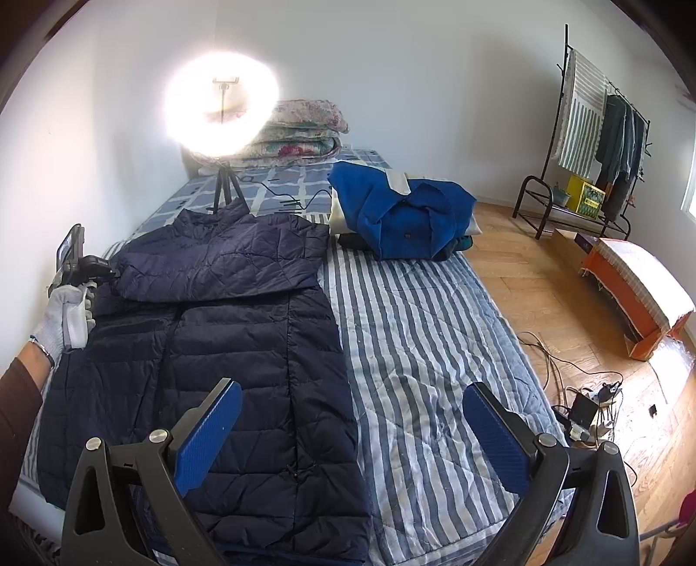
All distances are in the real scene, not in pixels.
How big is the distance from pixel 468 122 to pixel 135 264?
199.9 cm

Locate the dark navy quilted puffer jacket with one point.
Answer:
[225, 331]

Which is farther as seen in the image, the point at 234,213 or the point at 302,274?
the point at 234,213

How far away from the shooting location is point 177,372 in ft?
0.996

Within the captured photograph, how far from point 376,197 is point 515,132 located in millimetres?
1826

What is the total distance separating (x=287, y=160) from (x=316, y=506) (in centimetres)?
128.7

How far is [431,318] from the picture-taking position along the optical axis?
0.433 m

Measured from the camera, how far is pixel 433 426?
30.0 cm

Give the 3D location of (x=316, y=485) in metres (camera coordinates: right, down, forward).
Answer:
(-0.035, 0.190, 0.224)

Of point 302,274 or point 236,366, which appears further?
point 302,274

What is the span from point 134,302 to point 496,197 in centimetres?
229.2

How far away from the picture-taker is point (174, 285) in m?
0.419

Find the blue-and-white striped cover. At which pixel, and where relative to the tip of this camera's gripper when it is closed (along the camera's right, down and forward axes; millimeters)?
[426,331], offset (120, 14, 285)

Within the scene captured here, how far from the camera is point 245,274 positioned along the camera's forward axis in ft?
1.479

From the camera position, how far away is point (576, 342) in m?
0.811

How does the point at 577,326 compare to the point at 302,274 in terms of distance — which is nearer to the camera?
the point at 302,274

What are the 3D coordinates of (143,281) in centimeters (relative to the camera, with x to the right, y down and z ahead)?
(-41.4, -3.5, 41.8)

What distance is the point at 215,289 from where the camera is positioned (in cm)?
41.6

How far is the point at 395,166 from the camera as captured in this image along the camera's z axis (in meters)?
1.652
